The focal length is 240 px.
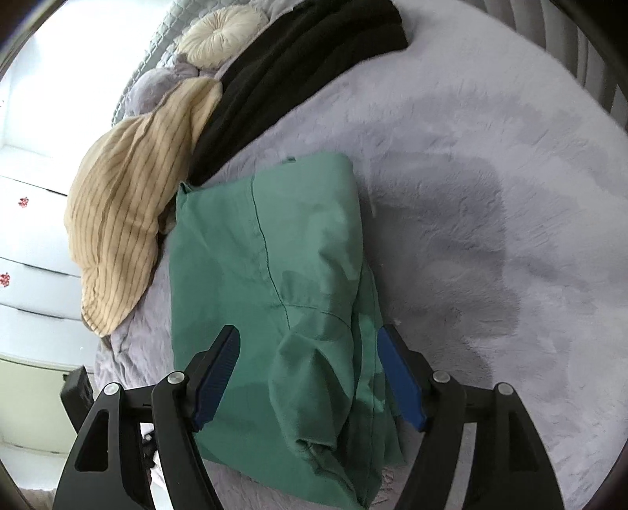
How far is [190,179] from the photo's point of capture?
38.9 cm

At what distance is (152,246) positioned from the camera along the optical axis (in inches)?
18.13

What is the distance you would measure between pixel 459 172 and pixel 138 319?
2.417 ft

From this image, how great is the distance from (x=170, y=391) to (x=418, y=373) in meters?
0.09

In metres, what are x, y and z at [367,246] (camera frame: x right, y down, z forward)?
(0.043, -0.017, 0.185)

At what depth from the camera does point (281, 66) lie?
0.25 metres

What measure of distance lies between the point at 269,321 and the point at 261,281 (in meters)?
0.04

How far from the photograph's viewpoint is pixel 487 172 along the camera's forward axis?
0.13m

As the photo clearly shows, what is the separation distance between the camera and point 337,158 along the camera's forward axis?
15.0 cm

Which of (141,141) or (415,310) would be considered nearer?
(415,310)

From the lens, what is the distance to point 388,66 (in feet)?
0.59

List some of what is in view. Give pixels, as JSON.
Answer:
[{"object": "folded green garment", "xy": [271, 274]}]

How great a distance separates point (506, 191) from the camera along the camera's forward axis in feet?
0.39

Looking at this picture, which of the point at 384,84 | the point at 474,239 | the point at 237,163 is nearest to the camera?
the point at 474,239

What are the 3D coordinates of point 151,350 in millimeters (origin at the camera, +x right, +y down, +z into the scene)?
(-389, 197, 469)

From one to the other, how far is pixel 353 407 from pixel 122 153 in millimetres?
553

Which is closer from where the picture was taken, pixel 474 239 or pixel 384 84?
pixel 474 239

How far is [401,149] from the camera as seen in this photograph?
0.17 m
